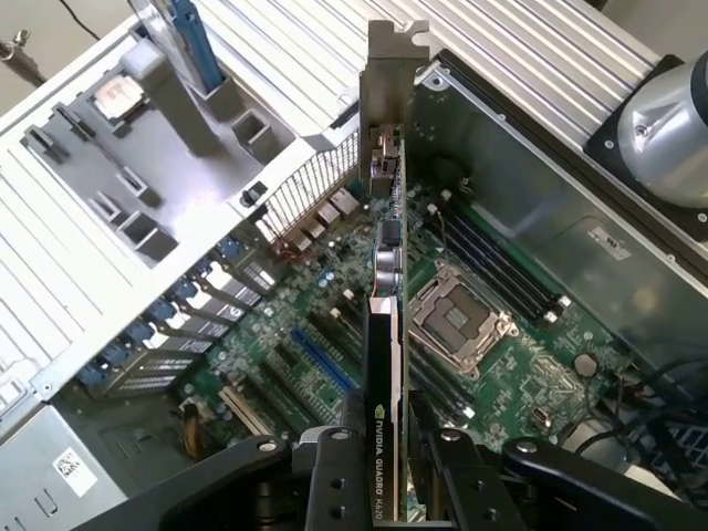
The estimated depth of the spot at <187, 158> from the camera is 46.7cm.
The range from the camera to the spot at <415, 196> is 43.2cm.
The straight-line distance between the spot at <94, 313> and the spot at <187, 158> is 18.5cm.
The distance between the lens and the spot at <561, 482> is 9.7cm.
From where the picture was taken, the spot at <477, 220> is about 42.9cm away.
The actual distance between the spot at <561, 482> and the spot at <30, 116> is close to 61.1cm.
